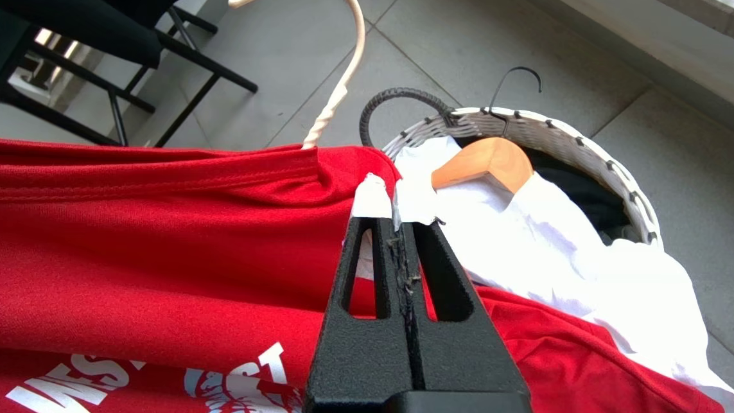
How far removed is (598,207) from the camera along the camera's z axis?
0.467 m

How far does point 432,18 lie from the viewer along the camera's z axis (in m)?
1.012

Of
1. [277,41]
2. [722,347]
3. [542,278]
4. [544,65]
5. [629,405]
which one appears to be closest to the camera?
[629,405]

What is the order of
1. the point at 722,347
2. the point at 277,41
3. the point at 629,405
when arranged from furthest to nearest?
the point at 277,41
the point at 722,347
the point at 629,405

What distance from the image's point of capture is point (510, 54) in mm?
888

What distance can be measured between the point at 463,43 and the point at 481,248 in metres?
0.648

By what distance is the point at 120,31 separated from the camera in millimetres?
523

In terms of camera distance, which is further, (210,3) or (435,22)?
(210,3)

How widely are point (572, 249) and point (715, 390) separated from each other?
15.0cm

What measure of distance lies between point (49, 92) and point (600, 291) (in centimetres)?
168.8

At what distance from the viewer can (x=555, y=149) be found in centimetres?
50.5

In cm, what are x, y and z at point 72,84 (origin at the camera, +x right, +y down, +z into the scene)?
(-99.7, -41.4, 136.1)

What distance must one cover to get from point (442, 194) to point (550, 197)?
127 mm

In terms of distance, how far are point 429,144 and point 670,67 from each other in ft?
1.405

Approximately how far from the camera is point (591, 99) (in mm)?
783

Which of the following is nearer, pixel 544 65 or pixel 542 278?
pixel 542 278

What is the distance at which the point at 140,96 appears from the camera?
1632 millimetres

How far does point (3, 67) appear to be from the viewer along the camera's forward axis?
0.897m

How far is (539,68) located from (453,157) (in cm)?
46.2

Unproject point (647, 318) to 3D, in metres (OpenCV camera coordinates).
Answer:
(0.240, 0.096, 0.358)

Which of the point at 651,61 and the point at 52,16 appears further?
the point at 651,61

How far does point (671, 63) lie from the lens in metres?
0.650

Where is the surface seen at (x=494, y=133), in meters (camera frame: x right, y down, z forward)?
(0.167, -0.095, 0.548)
